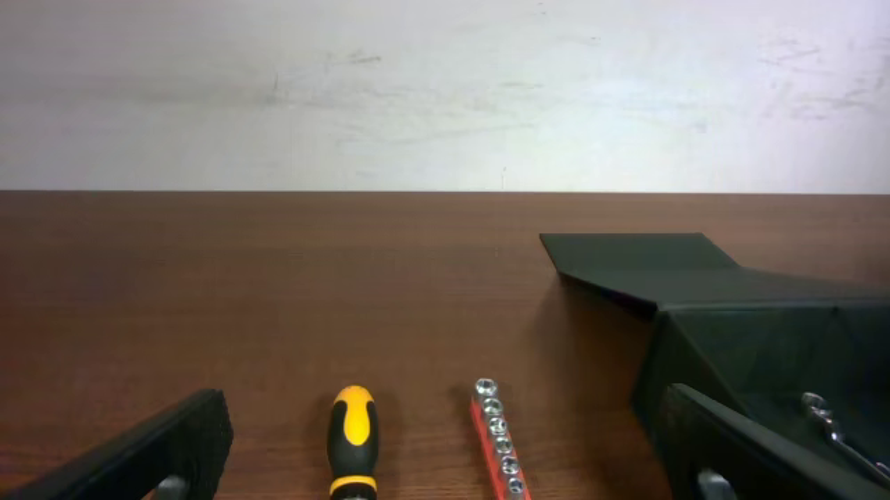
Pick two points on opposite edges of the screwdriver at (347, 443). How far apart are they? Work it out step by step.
Real size ~ 2.8 cm
Edge pixels: (327, 443), (377, 443)
Size in pixels = 377 - 327 = 50 px
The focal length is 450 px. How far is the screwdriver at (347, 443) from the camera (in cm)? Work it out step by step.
Distance from the camera = focal length * real size / size in pixels = 450 * 2.8 / 50 = 25.2 cm
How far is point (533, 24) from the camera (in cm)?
52.8
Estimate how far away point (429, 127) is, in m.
0.577
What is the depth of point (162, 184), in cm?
57.8
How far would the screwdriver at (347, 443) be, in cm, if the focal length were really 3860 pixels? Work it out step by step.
Distance from the camera = focal length * real size / size in pixels = 3860 * 2.8 / 50 = 216.2 cm
